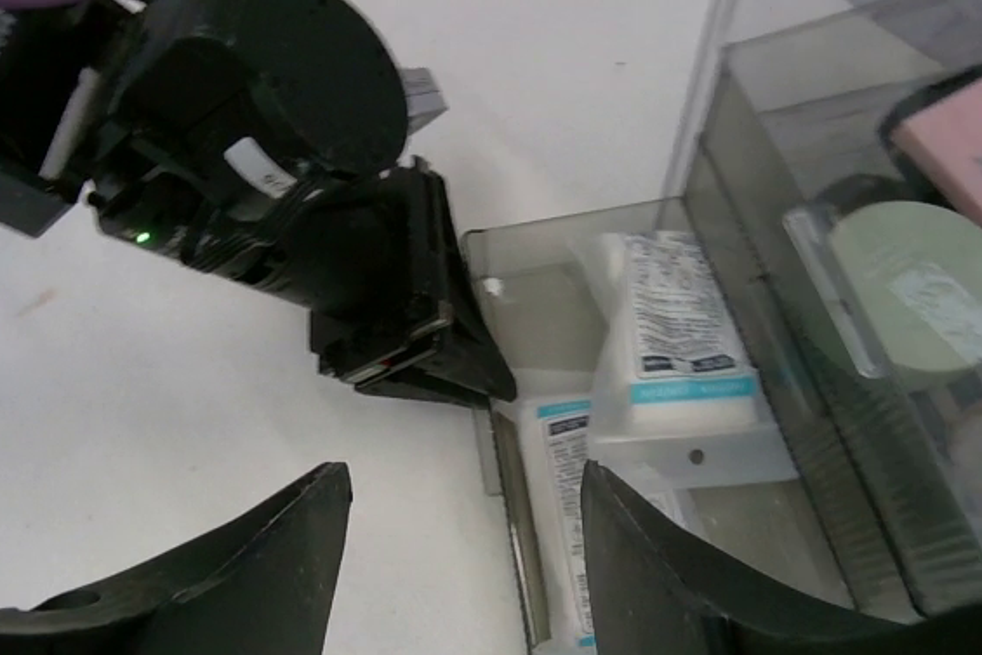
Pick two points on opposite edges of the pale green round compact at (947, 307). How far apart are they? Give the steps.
Physical span ≈ 7.4 cm
Edge pixels: (895, 202), (976, 365)
Span in the image = sqrt((976 - 895)^2 + (365 - 202)^2) = 182 px
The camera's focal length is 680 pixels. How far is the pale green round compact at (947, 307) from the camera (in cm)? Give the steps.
Distance = focal length * physical span / span in the image = 680 * 7.4 / 182 = 27.6 cm
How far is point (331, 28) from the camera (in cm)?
19.6
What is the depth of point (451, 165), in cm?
47.0
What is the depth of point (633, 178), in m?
0.457
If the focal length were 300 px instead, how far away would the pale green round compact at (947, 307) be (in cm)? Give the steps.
Distance = focal length * physical span / span in the image = 300 * 7.4 / 182 = 12.2 cm
